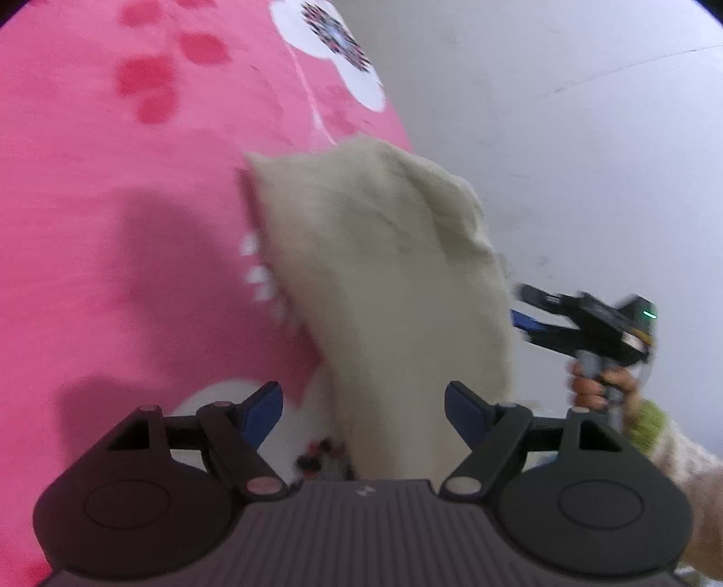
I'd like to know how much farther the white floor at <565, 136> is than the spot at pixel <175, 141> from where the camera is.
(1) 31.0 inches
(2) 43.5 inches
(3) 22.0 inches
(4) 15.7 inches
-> 3
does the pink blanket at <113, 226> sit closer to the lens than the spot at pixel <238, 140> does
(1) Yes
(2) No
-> 1
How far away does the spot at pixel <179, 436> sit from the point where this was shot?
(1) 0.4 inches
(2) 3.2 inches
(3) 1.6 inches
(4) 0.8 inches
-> 2
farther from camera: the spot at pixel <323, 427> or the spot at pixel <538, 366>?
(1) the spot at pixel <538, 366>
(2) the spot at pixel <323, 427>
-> 1
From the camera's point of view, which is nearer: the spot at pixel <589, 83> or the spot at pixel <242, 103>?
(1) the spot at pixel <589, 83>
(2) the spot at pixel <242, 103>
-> 2
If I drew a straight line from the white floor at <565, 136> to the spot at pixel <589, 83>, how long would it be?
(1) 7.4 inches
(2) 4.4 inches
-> 1
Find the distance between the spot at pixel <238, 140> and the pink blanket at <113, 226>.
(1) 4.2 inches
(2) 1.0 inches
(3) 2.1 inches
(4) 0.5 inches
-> 1
